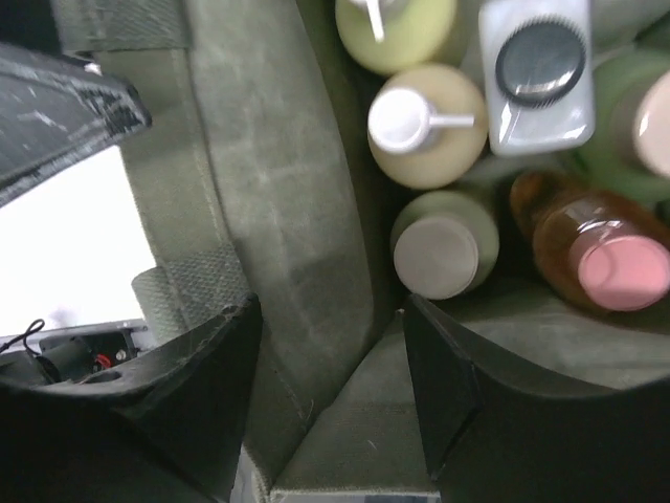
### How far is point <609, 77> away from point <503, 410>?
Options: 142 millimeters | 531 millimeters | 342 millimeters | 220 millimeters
220 millimeters

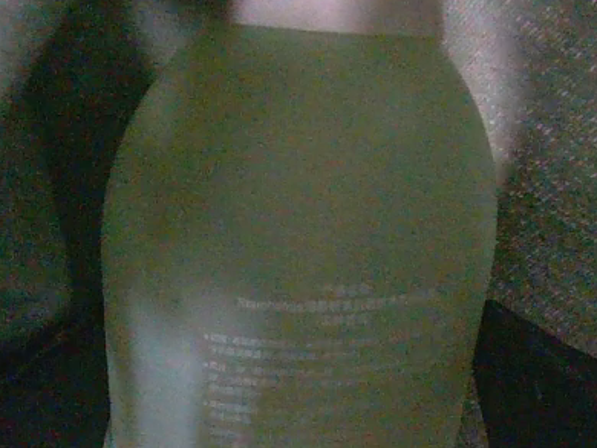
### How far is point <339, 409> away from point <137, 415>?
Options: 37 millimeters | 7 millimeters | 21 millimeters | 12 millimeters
37 millimeters

